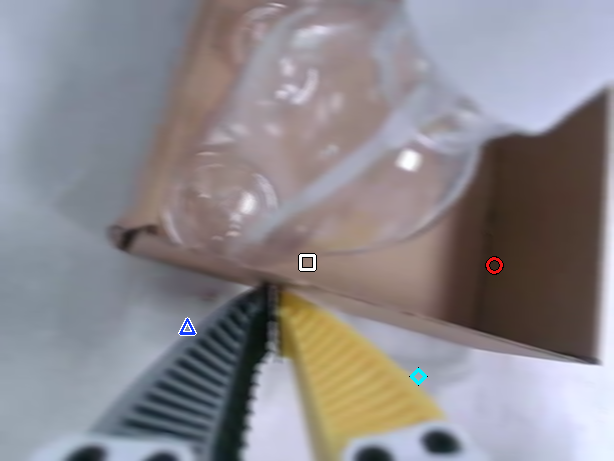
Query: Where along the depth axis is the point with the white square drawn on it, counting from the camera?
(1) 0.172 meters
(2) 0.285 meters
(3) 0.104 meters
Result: (1)
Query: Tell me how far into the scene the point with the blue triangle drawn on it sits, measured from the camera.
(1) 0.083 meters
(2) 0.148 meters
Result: (2)
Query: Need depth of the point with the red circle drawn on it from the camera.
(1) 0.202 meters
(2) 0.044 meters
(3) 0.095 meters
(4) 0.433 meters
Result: (1)
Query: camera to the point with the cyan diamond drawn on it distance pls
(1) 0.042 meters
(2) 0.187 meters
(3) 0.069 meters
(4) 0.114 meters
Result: (2)
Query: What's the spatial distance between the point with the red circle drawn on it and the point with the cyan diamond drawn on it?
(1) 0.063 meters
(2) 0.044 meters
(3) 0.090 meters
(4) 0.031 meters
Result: (1)
